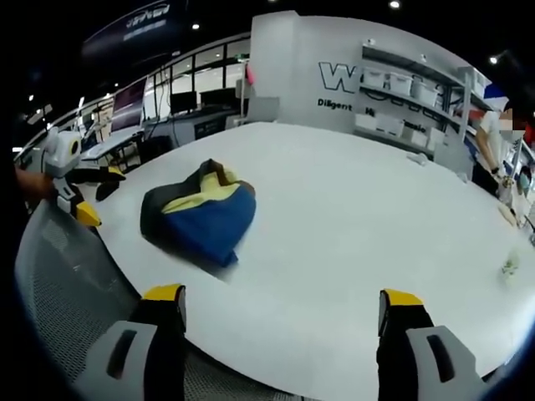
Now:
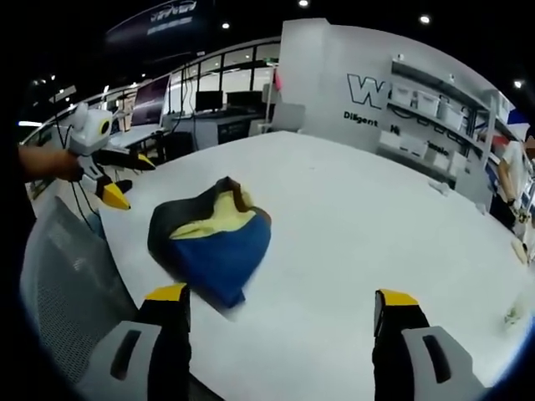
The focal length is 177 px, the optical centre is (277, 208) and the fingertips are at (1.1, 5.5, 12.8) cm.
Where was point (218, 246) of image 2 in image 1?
[209, 214]
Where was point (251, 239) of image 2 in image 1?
[238, 207]
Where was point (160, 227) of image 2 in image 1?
[152, 206]
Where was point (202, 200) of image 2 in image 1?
[189, 183]
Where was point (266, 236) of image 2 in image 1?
[252, 205]
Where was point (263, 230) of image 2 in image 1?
[249, 199]
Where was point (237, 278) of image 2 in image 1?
[229, 241]
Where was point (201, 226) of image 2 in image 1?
[191, 198]
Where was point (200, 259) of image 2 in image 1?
[192, 228]
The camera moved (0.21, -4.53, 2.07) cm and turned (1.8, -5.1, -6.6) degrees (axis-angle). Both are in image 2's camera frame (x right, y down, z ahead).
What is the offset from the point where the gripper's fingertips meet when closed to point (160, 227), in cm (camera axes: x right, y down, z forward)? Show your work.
In image 1: (152, 206)
Lens distortion: too large to triangulate
Estimated depth: about 22.1 cm
Right of the camera: about -17.5 cm
Down from the camera: about 2.9 cm
From the fingertips = (right, down, depth) - fingertips = (-17.5, 2.9, 22.1) - (1.1, 5.5, 12.8) = (-18.6, -2.6, 9.3) cm
Would the fingertips close on that exact spot? no
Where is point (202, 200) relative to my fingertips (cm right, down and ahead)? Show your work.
In image 1: (189, 183)
Lens distortion: too large to triangulate
Estimated depth: about 32.8 cm
Right of the camera: about -14.7 cm
Down from the camera: about -1.5 cm
From the fingertips = (right, down, depth) - fingertips = (-14.7, -1.5, 32.8) - (1.1, 5.5, 12.8) = (-15.8, -7.0, 20.0) cm
Would the fingertips close on that exact spot? no
